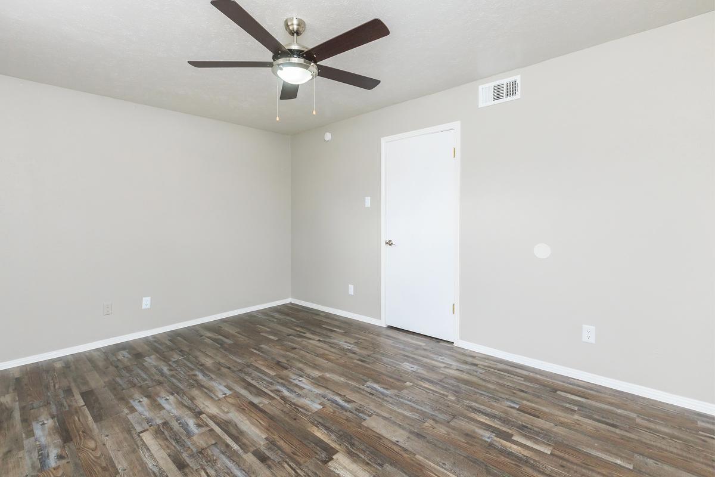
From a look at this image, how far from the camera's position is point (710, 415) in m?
2.15

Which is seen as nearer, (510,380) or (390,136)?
(510,380)

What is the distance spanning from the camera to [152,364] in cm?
295

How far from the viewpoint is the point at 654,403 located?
2283 millimetres

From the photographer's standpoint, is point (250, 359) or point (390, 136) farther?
point (390, 136)

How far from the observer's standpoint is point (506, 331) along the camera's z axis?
302 centimetres

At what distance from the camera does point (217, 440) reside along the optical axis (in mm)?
1926

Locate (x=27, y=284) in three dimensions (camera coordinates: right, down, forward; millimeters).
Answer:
(-2908, 401, 3021)

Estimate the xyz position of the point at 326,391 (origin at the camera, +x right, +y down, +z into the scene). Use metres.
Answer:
(-0.22, 1.10, 2.47)

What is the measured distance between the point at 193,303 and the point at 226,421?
92.6 inches

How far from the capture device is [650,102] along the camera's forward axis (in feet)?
7.63

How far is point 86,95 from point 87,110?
138mm

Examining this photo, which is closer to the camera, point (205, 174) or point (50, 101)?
point (50, 101)

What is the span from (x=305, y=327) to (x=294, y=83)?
2710mm

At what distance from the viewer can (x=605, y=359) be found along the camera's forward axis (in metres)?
2.53

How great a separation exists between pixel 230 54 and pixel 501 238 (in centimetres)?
265

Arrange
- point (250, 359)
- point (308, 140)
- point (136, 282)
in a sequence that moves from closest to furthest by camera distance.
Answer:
point (250, 359), point (136, 282), point (308, 140)

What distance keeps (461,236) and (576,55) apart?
1.66m

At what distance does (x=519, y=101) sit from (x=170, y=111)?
11.8 ft

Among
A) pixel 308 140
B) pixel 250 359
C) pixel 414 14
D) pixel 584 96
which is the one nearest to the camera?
pixel 414 14

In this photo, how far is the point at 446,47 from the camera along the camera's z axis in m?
2.50

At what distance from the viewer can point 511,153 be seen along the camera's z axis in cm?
296

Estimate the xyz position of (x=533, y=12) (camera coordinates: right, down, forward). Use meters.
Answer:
(1.07, -1.37, 2.09)
